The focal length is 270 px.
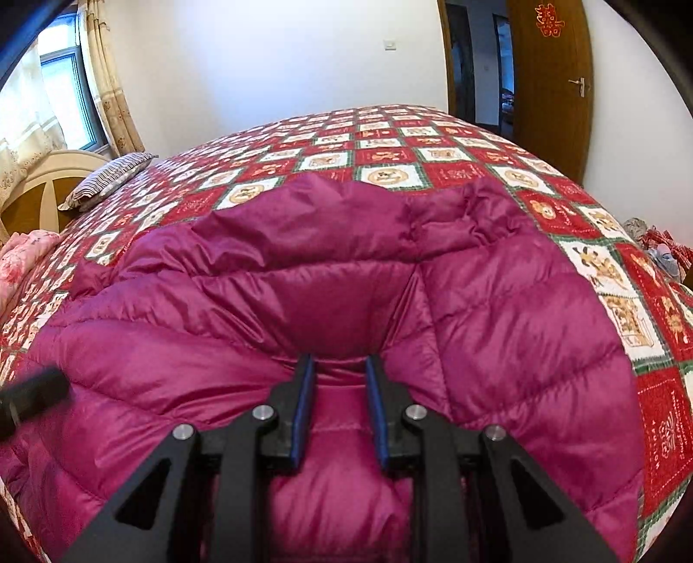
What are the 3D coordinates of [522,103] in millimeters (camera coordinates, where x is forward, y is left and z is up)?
(1495, -1687, 1755)

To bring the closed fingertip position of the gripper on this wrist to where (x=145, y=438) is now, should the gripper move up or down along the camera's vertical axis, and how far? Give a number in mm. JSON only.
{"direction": "down", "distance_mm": 24}

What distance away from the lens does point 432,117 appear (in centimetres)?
63.1

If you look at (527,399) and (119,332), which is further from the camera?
(119,332)

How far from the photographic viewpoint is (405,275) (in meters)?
0.129

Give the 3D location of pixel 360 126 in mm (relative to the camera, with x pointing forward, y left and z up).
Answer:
(597, -57, 445)

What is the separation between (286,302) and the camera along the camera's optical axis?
12.5cm

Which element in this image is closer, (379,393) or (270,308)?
(379,393)

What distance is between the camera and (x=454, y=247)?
13.5 centimetres

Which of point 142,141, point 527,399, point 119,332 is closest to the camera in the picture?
point 527,399

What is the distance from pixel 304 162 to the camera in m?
0.399

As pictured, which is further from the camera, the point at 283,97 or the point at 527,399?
the point at 283,97

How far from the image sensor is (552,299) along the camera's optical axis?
9.3cm

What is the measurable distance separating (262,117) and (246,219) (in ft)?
6.859

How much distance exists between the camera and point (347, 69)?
144.1 cm

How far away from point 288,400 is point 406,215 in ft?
0.385

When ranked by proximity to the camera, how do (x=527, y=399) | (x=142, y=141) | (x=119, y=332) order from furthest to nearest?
(x=142, y=141)
(x=119, y=332)
(x=527, y=399)

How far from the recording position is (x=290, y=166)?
0.393 meters

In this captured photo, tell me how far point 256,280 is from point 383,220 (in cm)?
7.4

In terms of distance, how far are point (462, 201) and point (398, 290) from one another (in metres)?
0.078

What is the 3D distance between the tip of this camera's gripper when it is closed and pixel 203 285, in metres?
0.088

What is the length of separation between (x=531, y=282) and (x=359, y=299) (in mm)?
87

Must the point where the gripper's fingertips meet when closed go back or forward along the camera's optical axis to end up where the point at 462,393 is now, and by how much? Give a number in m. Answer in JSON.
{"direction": "back", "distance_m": 0.040}

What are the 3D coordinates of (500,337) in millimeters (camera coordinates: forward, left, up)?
(94, -66, -17)

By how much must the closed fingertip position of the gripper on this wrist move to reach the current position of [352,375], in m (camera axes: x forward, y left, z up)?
(-0.009, -0.005, -0.001)

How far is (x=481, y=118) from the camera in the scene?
282.8cm

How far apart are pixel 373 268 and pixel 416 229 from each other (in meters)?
0.040
